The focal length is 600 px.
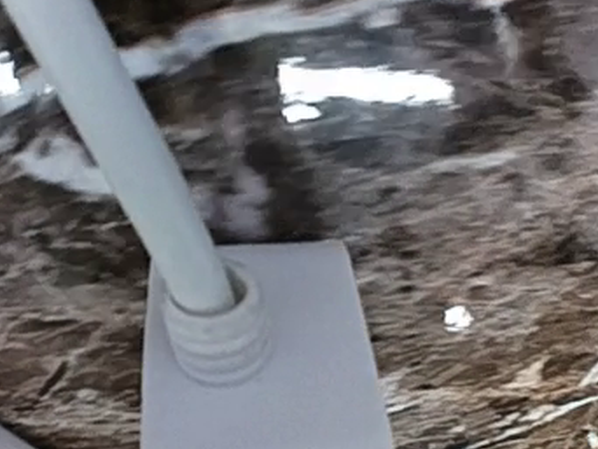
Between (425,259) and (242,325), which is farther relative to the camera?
(425,259)

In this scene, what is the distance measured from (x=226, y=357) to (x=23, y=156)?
43 mm

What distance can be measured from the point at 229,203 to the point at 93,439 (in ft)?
0.279

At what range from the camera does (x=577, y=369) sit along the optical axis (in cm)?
17.8

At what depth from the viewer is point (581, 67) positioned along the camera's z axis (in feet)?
0.311

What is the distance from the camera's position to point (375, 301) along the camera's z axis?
0.125 metres

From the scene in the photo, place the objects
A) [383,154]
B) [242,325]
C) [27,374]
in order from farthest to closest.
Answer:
[27,374]
[383,154]
[242,325]

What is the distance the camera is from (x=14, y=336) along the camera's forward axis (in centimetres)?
11.0

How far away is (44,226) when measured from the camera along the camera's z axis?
0.093 m

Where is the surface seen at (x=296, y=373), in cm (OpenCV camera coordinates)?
(0.0, 1.9, 7.6)

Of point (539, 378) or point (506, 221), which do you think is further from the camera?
point (539, 378)

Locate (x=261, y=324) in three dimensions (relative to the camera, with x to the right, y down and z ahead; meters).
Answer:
(-0.005, 0.013, 0.077)

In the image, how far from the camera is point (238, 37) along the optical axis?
78mm

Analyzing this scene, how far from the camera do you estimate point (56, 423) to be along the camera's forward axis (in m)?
0.135

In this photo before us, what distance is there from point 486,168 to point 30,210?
80mm

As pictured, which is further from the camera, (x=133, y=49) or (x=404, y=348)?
(x=404, y=348)

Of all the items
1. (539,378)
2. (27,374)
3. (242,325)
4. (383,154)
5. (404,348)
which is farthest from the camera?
(539,378)

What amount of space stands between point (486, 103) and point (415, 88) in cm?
1.4

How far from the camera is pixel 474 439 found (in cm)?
19.5

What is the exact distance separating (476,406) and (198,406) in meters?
0.128

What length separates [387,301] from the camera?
4.95 inches

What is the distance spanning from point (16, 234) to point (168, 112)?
3.5 centimetres

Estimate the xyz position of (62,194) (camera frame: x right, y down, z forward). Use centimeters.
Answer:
(-3.7, -0.4, 9.0)
